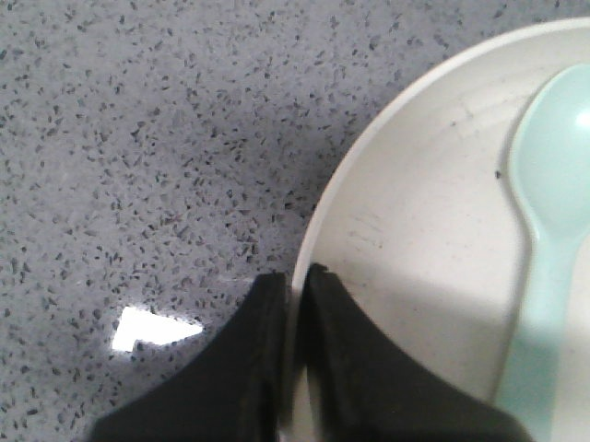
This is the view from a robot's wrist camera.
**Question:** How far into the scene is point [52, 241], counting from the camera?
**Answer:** About 14.8 centimetres.

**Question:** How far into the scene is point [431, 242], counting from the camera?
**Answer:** About 14.9 centimetres.

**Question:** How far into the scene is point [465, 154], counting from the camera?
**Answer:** About 14.7 centimetres.

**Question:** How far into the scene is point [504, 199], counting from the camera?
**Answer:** About 15.0 centimetres.

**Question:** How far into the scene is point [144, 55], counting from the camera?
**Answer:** About 15.8 centimetres.

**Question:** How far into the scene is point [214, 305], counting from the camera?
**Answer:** About 14.6 centimetres.

